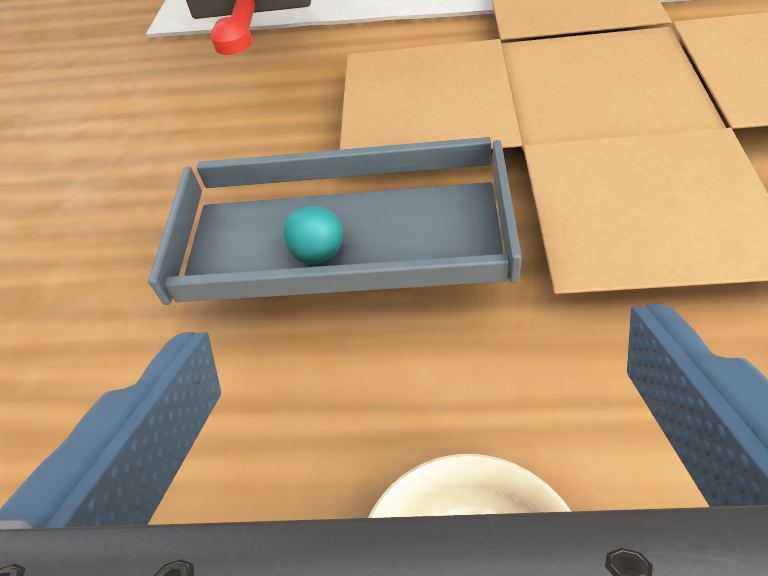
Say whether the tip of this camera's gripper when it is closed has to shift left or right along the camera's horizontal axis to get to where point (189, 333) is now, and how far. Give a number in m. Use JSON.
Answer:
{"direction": "left", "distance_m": 0.060}

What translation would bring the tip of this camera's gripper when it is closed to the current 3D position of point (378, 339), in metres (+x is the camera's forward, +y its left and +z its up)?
(0.257, 0.012, -0.019)

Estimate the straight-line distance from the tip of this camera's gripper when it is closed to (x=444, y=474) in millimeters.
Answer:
177

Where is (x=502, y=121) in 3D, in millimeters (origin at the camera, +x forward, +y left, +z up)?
(506, -99, 139)

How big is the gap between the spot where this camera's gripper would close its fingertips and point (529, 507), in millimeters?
191

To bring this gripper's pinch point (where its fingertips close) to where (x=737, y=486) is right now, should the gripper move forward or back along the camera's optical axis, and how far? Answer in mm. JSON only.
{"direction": "back", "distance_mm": 61}

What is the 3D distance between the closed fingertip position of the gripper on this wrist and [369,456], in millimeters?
223

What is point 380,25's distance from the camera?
2.230 feet

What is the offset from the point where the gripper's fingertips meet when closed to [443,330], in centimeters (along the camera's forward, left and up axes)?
(25.5, -3.3, -1.2)

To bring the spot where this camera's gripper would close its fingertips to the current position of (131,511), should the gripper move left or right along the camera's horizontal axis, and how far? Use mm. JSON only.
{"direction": "left", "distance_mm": 57}

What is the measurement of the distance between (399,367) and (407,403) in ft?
0.089

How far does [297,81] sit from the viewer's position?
62.9 centimetres

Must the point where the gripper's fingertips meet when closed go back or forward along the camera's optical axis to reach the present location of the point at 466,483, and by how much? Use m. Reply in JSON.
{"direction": "forward", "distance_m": 0.161}

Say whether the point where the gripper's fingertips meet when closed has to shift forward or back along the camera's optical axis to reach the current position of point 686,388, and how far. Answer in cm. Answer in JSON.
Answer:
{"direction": "back", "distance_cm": 4.1}

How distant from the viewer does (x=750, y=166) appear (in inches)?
17.42

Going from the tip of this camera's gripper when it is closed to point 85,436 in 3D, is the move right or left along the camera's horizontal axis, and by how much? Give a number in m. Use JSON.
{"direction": "left", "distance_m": 0.068}

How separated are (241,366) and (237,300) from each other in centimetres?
5.9

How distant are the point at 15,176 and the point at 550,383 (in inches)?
20.78

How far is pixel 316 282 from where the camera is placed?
0.385 m

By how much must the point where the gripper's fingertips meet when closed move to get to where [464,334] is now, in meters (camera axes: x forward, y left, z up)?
(0.252, -0.047, -0.015)
